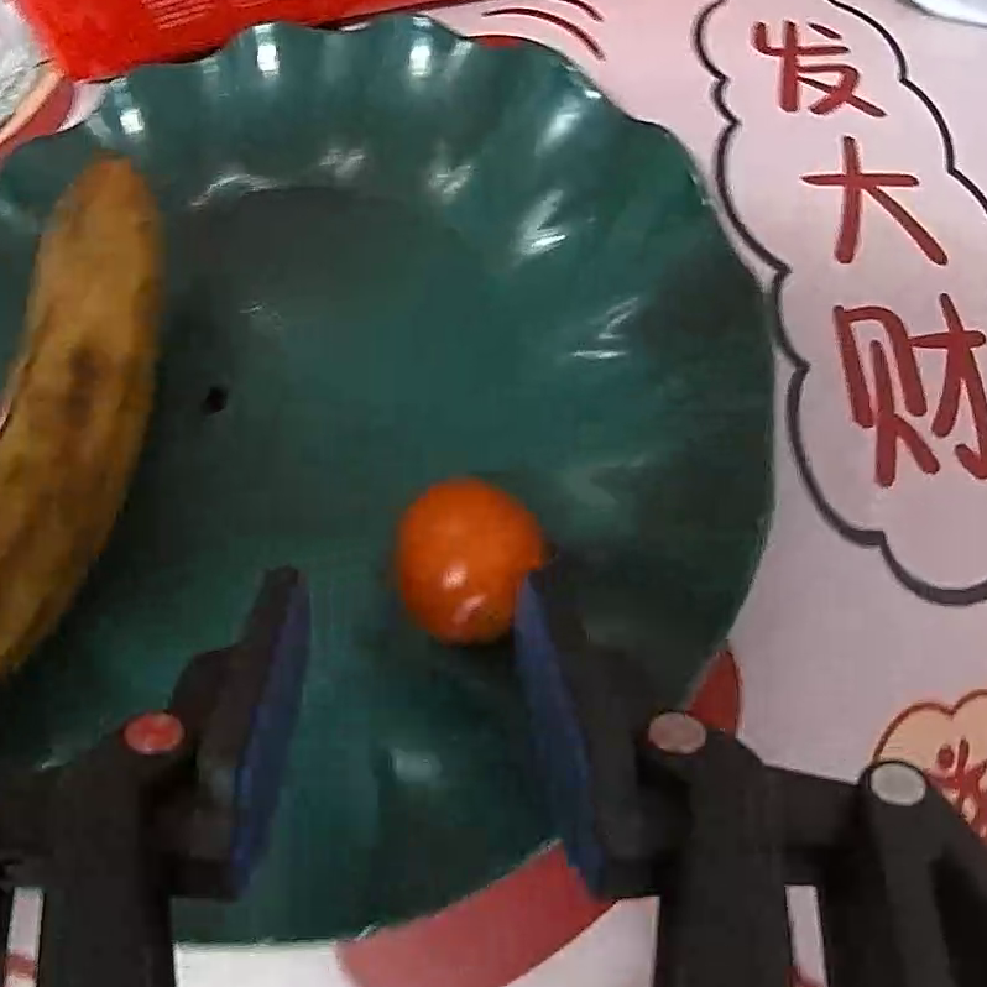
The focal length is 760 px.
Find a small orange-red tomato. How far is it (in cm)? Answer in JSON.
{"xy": [468, 559], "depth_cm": 12.8}
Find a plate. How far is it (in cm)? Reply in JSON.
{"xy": [595, 235], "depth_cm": 16.4}
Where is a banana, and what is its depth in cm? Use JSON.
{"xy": [63, 433], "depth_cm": 15.1}
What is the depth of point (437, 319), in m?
0.17
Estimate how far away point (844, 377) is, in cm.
15.7
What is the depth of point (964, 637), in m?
0.12
